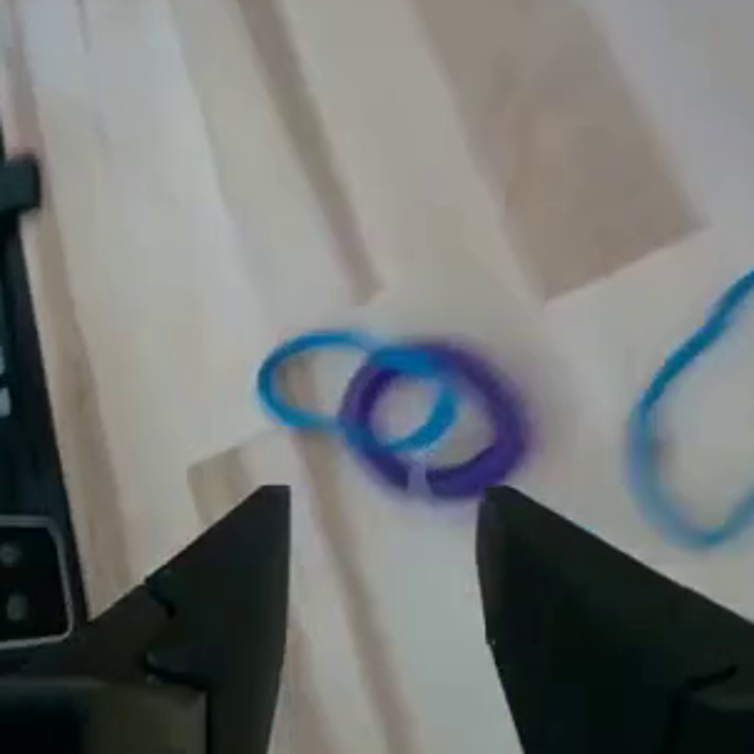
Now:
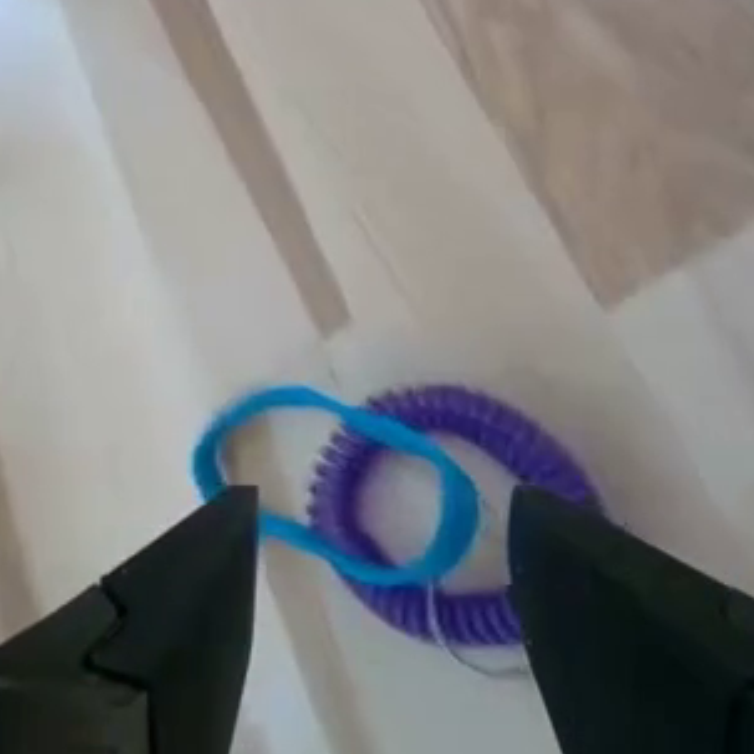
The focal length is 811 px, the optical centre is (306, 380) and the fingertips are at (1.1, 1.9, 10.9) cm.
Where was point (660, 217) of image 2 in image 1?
[579, 252]
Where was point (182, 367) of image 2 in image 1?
[250, 312]
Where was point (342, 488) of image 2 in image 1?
[362, 402]
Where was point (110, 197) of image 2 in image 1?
[205, 186]
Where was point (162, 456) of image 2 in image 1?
[229, 372]
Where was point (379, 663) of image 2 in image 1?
[378, 519]
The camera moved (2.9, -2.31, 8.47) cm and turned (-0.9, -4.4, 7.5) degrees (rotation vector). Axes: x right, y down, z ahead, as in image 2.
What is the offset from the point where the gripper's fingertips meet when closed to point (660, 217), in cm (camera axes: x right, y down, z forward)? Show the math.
Same point in image 1: (579, 252)
Lens distortion: small
With the camera's turn undone = (579, 252) rotated by (0.9, 4.4, -7.5) degrees = (630, 195)
Parallax in x = 630 - 660 = -30 px
Pixels from centre = 630 - 306 = 324 px
Depth = (focal length * move right - pixels from centre * move ahead) / parallax = (811 * 2.9 - 324 * 8.47) / (-30) = (2351.9 - 2744.28) / (-30) = -392.38 / (-30) = 13.1 cm
Right of the camera = (x - centre x) * depth / focal length = (660 - 306) * 13.1 / 811 = 5.7 cm
Down from the camera = (y - centre y) * depth / focal length = (217 - 380) * 13.1 / 811 = -2.6 cm
From the fingertips = (right, down, depth) - fingertips = (5.7, -2.6, 13.1) - (1.1, 1.9, 10.9) = (4.6, -4.5, 2.2) cm
Between the fingers? no
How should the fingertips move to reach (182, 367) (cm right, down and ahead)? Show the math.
Same point in image 1: (250, 312)
Lens distortion: small
With the camera's turn undone = (250, 312) rotated by (0.9, 4.4, -7.5) degrees = (303, 303)
Parallax in x = 303 - 182 = 121 px
Pixels from centre = 303 - 306 = -3 px
Depth = (focal length * move right - pixels from centre * move ahead) / parallax = (811 * 2.9 - (-3) * 8.47) / 121 = (2351.9 - (-25.41)) / 121 = 2377.31 / 121 = 19.6 cm
Right of the camera = (x - centre x) * depth / focal length = (182 - 306) * 19.6 / 811 = -3.0 cm
Down from the camera = (y - centre y) * depth / focal length = (367 - 380) * 19.6 / 811 = -0.3 cm
From the fingertips = (right, down, depth) - fingertips = (-3.0, -0.3, 19.6) - (1.1, 1.9, 10.9) = (-4.1, -2.2, 8.7) cm
Between the fingers? no
